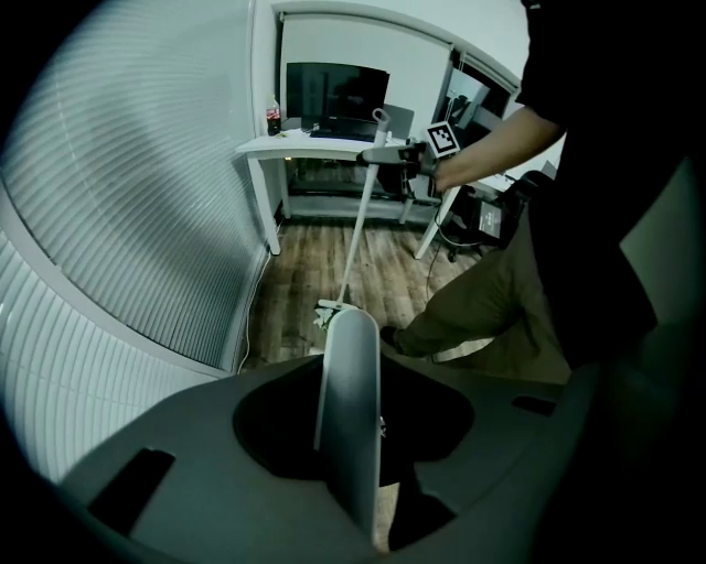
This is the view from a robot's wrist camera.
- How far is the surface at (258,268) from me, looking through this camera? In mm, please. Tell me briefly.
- It's 1013mm away.
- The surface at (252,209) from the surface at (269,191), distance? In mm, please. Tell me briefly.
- Looks like 244mm.
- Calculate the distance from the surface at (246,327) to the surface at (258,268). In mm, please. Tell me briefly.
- approx 404mm
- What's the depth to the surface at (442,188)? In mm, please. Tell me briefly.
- Roughly 286mm from the viewpoint.
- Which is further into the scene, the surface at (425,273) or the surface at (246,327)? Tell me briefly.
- The surface at (425,273).
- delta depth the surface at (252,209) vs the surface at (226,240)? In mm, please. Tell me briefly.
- The surface at (252,209) is farther by 235mm.
